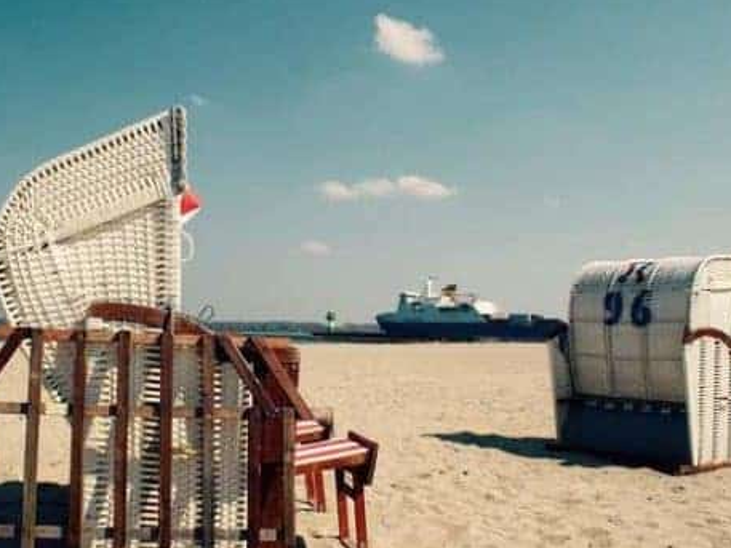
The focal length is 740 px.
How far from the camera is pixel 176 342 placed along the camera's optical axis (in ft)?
13.8

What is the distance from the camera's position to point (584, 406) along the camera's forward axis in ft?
30.2

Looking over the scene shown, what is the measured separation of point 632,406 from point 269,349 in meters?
5.64

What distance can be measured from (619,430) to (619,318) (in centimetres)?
129

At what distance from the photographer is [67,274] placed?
4436 mm

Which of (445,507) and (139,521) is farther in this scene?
(445,507)

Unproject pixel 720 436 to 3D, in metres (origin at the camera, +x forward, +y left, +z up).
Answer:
(8.41, -3.85, -1.78)

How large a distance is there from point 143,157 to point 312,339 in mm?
69651

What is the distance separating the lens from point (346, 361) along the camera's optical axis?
27.5m

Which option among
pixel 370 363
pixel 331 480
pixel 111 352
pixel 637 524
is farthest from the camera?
pixel 370 363

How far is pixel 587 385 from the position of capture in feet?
30.1

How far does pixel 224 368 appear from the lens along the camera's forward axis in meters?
4.34

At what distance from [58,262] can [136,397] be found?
99 centimetres

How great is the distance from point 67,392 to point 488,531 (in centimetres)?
319

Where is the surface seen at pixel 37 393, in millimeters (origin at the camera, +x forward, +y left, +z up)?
(3955, 1797, -658)

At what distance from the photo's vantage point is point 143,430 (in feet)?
13.9

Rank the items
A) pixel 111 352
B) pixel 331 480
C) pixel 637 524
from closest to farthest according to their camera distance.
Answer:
1. pixel 111 352
2. pixel 637 524
3. pixel 331 480

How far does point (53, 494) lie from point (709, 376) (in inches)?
268

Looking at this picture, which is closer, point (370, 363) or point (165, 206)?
point (165, 206)

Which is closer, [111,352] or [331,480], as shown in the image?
[111,352]

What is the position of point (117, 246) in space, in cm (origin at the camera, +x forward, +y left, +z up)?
(456, 156, 17)

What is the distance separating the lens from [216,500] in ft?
14.2

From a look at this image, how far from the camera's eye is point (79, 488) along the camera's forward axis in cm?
399
